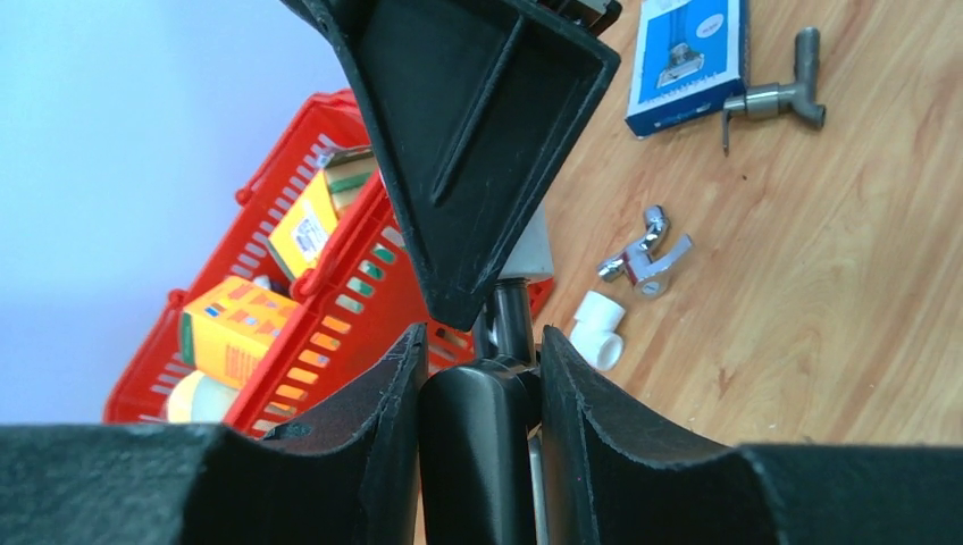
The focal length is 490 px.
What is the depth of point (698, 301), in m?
0.402
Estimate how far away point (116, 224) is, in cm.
56.3
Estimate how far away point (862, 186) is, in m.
0.357
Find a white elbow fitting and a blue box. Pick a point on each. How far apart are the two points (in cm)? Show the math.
White elbow fitting: at (600, 312), depth ≈ 42.2 cm
Blue box: at (691, 70), depth ≈ 48.3 cm
Offset in the image plane ≈ 25.7 cm
Depth offset = 48.3 - 42.2 = 6.1 cm
Total distance = √(offset in the image plane² + depth offset²) = √(25.7² + 6.1²) = 26.4 cm
